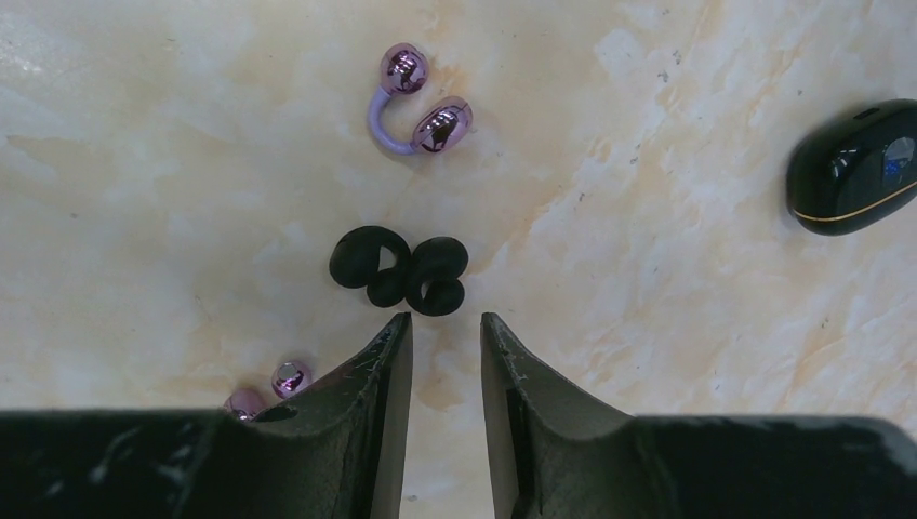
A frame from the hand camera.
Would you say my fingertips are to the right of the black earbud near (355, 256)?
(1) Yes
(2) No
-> 1
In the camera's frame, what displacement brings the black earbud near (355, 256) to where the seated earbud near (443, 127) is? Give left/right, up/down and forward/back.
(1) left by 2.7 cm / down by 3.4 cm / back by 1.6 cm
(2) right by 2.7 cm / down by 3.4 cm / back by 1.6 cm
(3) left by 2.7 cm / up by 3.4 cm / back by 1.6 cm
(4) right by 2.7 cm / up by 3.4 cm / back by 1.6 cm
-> 4
